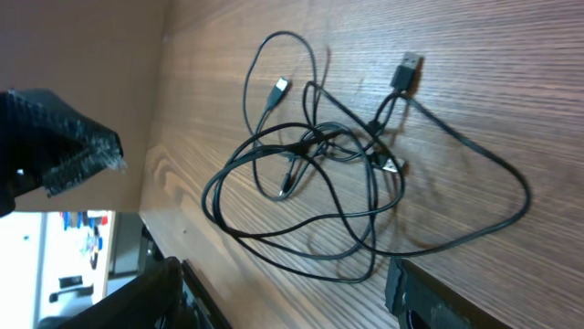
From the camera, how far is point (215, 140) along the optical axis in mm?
512

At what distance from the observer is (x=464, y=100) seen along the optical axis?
0.681 ft

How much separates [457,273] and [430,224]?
0.037 m

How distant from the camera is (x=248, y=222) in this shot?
1.359 feet

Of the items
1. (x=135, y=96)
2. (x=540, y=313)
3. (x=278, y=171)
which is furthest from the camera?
(x=135, y=96)

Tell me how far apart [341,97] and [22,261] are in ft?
9.620

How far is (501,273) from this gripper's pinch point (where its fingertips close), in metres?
0.164

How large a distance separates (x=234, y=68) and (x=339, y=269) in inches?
13.75

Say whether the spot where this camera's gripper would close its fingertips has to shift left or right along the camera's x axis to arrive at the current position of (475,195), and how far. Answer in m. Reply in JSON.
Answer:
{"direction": "right", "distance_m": 0.126}

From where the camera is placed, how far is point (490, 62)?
196 mm

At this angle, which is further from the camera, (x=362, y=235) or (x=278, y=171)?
(x=278, y=171)

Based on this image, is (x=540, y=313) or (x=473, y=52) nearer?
(x=540, y=313)

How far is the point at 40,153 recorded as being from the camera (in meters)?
0.177

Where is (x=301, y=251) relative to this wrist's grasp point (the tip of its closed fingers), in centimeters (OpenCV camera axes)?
(1.4, 6.2, 23.3)

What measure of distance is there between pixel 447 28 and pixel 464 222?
14.2 cm

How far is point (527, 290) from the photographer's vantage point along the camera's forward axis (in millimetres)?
174

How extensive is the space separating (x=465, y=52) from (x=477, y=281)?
15.7cm

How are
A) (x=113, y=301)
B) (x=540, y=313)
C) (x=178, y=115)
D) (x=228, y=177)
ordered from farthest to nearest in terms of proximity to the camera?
(x=178, y=115)
(x=228, y=177)
(x=540, y=313)
(x=113, y=301)

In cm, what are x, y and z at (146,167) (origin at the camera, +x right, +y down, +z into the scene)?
(-41.7, 1.1, 86.3)

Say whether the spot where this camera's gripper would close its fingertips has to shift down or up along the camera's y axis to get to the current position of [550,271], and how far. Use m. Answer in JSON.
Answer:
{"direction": "down", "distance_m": 0.026}

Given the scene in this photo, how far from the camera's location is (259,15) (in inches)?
16.79

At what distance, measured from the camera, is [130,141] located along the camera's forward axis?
0.839m

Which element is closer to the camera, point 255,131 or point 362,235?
point 362,235

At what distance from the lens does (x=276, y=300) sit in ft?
1.165

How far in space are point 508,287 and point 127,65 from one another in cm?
89.9

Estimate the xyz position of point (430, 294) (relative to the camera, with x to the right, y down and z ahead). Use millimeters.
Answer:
(34, 32, 71)

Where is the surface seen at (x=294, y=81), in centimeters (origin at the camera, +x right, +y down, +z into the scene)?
(0.6, -9.8, 35.6)
